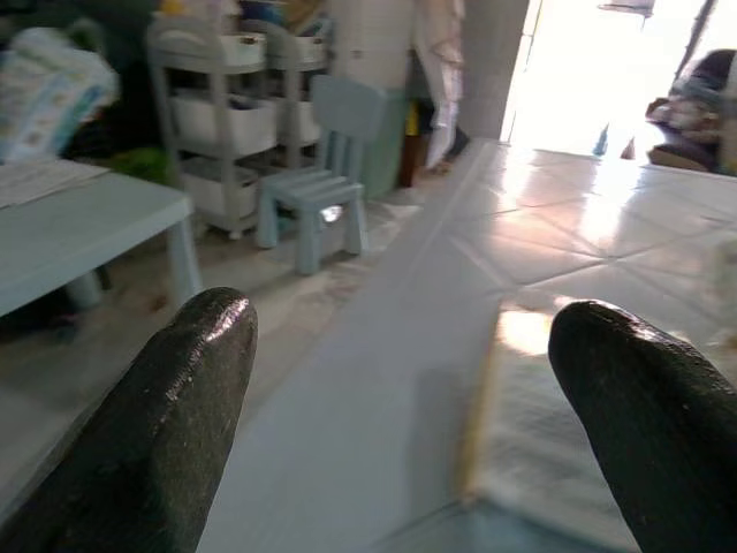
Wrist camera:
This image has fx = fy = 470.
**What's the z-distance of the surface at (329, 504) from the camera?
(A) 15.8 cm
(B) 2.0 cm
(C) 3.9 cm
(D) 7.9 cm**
(A)

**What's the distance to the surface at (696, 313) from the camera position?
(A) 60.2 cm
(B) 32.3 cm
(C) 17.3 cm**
(B)

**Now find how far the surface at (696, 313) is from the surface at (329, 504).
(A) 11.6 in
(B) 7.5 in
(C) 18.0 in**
(A)

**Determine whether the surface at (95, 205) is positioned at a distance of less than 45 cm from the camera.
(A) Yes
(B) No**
(B)

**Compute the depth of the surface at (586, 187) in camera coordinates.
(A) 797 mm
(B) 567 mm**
(B)

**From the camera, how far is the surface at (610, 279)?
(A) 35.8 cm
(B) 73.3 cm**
(A)

